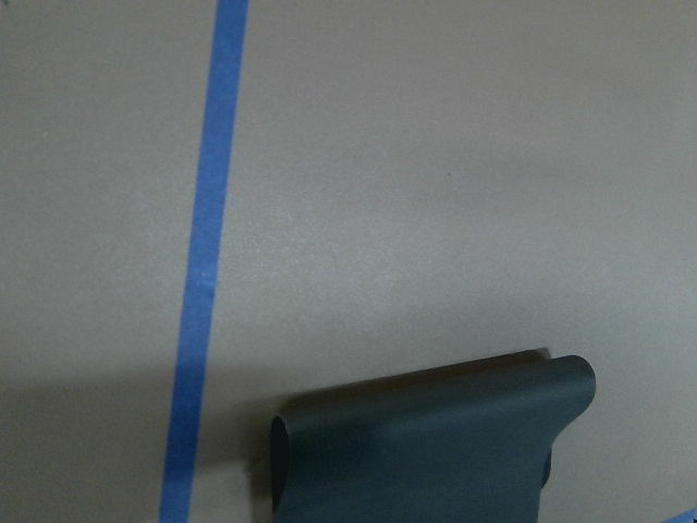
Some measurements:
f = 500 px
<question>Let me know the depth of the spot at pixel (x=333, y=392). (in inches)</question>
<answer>8.0</answer>
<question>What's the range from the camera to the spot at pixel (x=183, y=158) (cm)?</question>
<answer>15.9</answer>
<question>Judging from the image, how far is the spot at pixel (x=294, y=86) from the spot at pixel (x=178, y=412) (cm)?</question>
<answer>11.9</answer>
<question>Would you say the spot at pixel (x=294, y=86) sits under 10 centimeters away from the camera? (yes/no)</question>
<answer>no</answer>
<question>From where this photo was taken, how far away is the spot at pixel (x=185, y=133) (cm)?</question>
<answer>15.9</answer>
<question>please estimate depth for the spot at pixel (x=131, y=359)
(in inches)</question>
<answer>6.2</answer>
